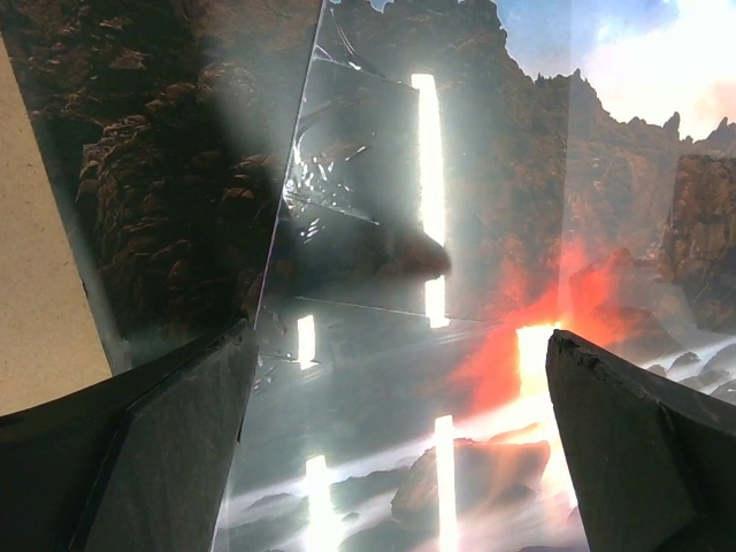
From the lens, point column 156, row 56 is about 0.123 m away.
The camera's distance to point column 137, row 246 comes out to 0.137 m.
The depth at point column 637, row 186 is 0.185 m.
Going straight from point column 304, row 500 to point column 156, row 56 covers 0.152 m.
The z-distance from the camera to point column 281, row 131 is 0.138 m.
The segment joining point column 258, row 170 and point column 137, row 246 has a length of 0.038 m.
Depth comparison of point column 534, row 467 and point column 304, row 500: the farther is point column 534, row 467.
The distance from the camera to point column 258, row 170 is 0.140 m.
